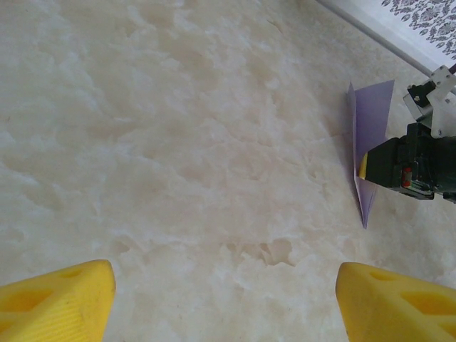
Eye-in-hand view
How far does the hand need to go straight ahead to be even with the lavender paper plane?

32.7 centimeters.

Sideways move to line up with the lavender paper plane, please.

20.2 centimeters right.

